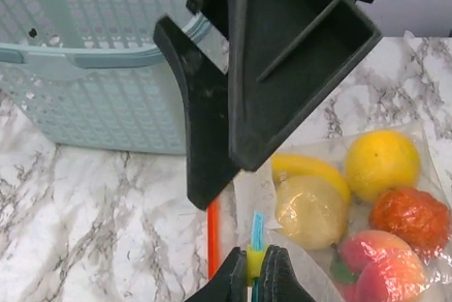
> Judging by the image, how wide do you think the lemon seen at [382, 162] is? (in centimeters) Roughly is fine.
8 centimeters.
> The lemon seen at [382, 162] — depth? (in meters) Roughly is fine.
0.41 meters.
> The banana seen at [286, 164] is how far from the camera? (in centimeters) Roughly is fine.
46 centimeters.
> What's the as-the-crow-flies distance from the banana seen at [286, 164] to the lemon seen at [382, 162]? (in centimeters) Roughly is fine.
11 centimeters.
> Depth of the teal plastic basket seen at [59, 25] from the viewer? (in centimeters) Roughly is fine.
56 centimeters.
